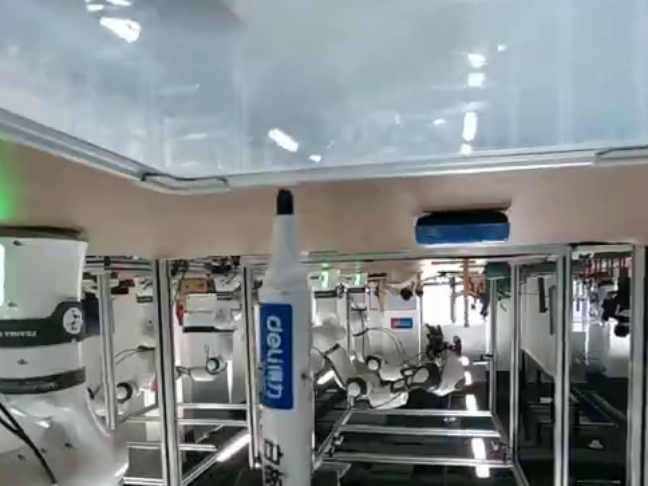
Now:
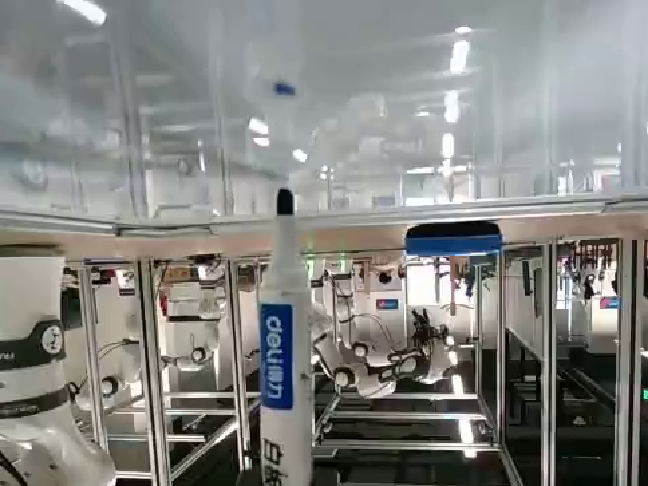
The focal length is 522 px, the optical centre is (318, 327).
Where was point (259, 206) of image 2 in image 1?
[271, 149]
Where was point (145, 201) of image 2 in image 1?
[168, 134]
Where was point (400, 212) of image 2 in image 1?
[403, 162]
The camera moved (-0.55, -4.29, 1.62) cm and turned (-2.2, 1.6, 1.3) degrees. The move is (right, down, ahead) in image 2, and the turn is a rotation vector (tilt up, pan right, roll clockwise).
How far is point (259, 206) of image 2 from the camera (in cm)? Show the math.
Same point in image 1: (271, 149)
Lens distortion: small
Without the rotation = (271, 149) rotated by (2.2, -1.6, -1.3) degrees = (251, 127)
Shift in y = 127 − 206 = -79 px
Pixels from centre = 127 − 327 = -200 px
Depth = (focal length × move down − pixels from centre × move ahead) / shift = (522 × (-4.29) − (-200) × 1.62) / (-79) = (-2239.38 − (-324)) / (-79) = -1915.38 / (-79) = 24.2 cm
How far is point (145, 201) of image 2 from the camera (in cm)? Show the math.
Same point in image 1: (168, 134)
Lens distortion: small
Without the rotation = (168, 134) rotated by (2.2, -1.6, -1.3) degrees = (145, 113)
Shift in y = 113 − 201 = -88 px
Pixels from centre = 113 − 327 = -214 px
Depth = (focal length × move down − pixels from centre × move ahead) / shift = (522 × (-4.29) − (-214) × 1.62) / (-88) = (-2239.38 − (-346.68)) / (-88) = -1892.7 / (-88) = 21.5 cm
